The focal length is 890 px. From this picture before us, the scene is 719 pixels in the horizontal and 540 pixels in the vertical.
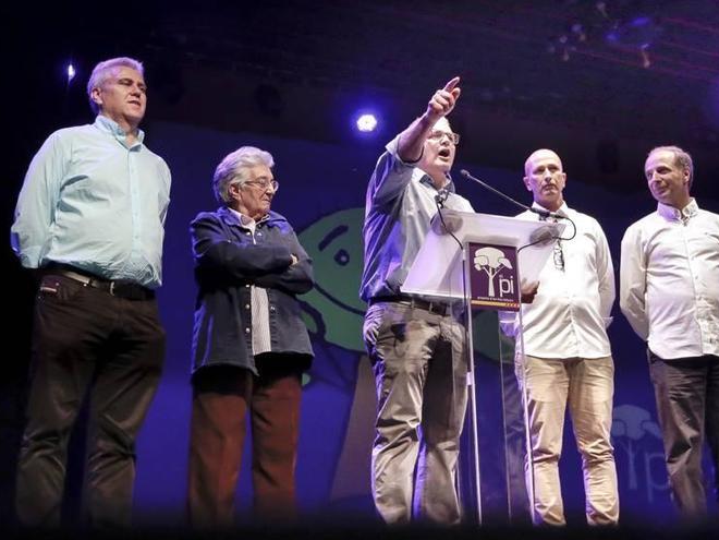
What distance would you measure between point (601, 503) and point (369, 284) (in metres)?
1.21

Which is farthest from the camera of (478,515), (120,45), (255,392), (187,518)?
(120,45)

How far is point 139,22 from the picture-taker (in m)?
4.67

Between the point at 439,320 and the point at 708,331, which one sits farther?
the point at 708,331

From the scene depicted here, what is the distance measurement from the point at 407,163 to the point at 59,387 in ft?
4.40

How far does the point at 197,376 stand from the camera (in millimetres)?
2880

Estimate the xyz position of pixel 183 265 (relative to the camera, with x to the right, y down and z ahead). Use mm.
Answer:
(-946, -23, 4763)

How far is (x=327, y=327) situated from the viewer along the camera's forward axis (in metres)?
5.13

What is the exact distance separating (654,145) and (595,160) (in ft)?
1.92

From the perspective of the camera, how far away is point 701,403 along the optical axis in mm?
3655

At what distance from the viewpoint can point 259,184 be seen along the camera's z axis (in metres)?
3.19

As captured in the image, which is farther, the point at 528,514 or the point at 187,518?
the point at 528,514

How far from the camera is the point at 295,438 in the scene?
295 cm

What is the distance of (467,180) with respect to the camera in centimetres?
544

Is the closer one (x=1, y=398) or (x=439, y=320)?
(x=439, y=320)

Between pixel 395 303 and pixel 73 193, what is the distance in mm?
1120

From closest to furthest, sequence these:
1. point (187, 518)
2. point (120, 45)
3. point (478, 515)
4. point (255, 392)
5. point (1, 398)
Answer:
point (187, 518)
point (478, 515)
point (255, 392)
point (1, 398)
point (120, 45)

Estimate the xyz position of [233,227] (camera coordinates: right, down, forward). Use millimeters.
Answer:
(-437, -147, 3082)

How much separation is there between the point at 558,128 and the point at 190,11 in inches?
99.9

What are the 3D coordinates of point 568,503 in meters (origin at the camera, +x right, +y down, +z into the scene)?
(1.10, 1.23, 4.78)

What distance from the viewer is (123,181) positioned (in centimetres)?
285

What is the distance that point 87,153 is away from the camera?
9.33ft

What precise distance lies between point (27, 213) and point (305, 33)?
275 cm
